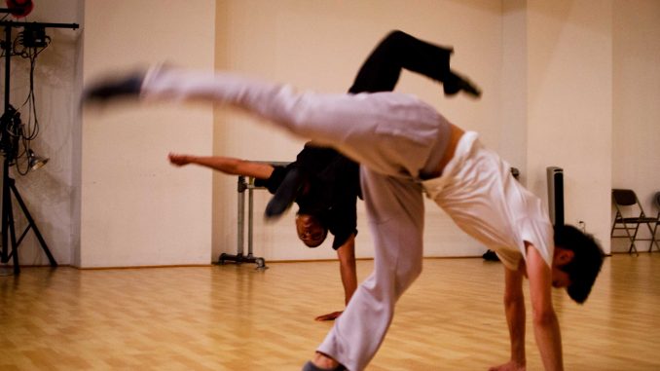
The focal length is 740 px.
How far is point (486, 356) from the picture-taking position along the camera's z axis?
10.5 ft

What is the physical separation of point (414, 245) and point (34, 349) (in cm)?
187

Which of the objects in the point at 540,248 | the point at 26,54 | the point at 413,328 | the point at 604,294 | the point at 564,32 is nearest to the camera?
the point at 540,248

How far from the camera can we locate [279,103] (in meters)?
2.00

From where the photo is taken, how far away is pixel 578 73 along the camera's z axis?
377 inches

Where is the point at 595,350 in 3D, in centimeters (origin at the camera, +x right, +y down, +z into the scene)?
(120, 74, 335)

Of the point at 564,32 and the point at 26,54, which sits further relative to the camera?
the point at 564,32

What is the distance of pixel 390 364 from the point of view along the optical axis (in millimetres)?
3006

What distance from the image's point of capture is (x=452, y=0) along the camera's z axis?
9.27 meters

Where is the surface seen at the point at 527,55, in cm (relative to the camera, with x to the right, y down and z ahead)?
(246, -163, 924)

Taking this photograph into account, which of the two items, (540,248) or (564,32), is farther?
(564,32)

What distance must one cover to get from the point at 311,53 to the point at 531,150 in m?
3.04

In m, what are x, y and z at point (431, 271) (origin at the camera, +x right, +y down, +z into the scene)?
(1.01, 0.85, 7.38)

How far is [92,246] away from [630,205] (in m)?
7.13

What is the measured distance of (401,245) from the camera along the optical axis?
2.42 metres

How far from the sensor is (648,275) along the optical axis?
6.93 m

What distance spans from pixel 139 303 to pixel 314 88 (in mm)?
4191

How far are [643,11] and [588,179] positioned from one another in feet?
8.92

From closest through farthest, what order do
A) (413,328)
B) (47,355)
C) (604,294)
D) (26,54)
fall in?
(47,355) < (413,328) < (604,294) < (26,54)

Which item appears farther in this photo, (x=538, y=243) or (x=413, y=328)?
(x=413, y=328)

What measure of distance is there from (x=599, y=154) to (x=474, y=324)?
6.34 metres

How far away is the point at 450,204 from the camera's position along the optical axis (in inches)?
93.6

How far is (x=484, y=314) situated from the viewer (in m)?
4.46
